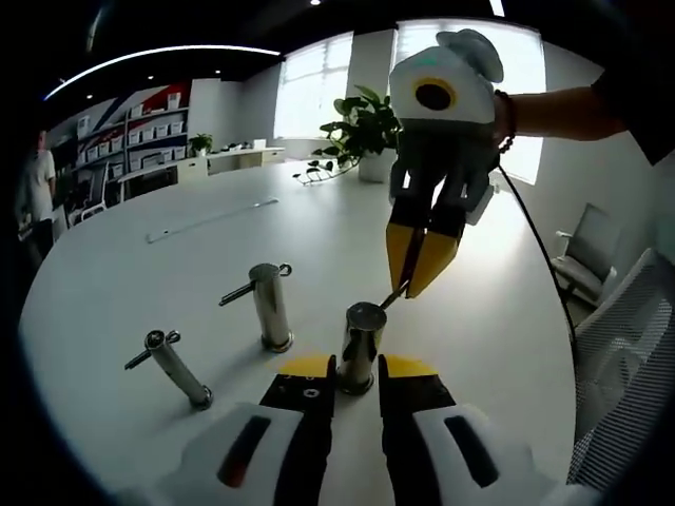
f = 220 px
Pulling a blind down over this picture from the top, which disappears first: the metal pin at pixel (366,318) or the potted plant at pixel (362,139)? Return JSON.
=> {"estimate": "the potted plant"}
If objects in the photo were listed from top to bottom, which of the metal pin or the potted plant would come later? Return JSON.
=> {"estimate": "the metal pin"}
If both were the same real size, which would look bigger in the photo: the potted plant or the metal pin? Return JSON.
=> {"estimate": "the metal pin"}
